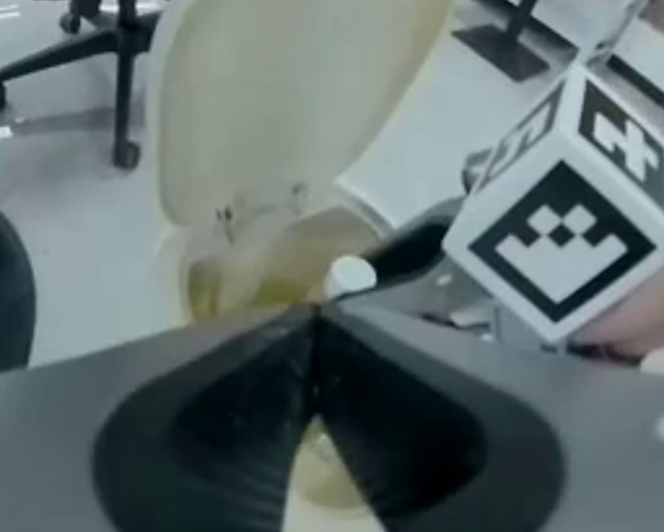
hey which is further back, the spot at 584,37 or the spot at 1,167
=> spot at 584,37
Measure how far the spot at 361,266 and the spot at 1,167 are from each other. [inches] Digits only.
=> 32
What's the distance to the spot at 509,42 from the camera position? [inches] Digits only.
=> 58
Could you figure out which of the spot at 63,276 and the spot at 89,60 is farther away?
=> spot at 89,60
i need the depth for the spot at 136,266
[inches] Digits only.
=> 26
Calculate the distance from the spot at 136,266 to the spot at 509,42. [inches] Digits only.
=> 67
camera to the spot at 361,266 distance pls
[inches] Digits only.
=> 12
